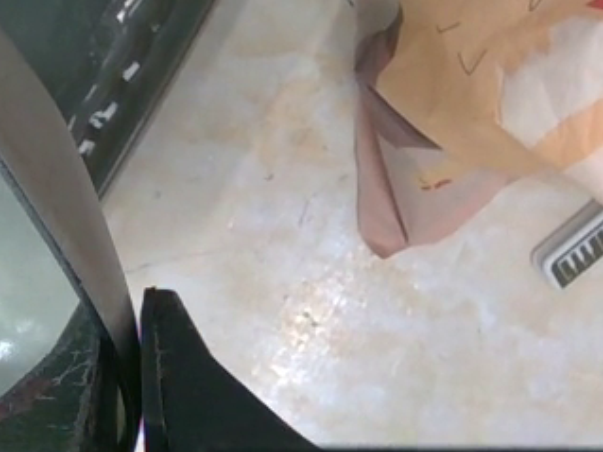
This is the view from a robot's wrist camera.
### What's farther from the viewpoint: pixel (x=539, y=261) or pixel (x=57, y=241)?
Pixel (x=539, y=261)

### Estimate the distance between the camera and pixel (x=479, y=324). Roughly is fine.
Approx. 389 mm

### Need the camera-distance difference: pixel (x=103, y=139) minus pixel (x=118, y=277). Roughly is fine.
Approx. 153 mm

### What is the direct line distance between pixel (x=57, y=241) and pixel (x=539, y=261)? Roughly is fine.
Approx. 317 mm

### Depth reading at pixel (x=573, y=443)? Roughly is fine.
Approx. 402 mm

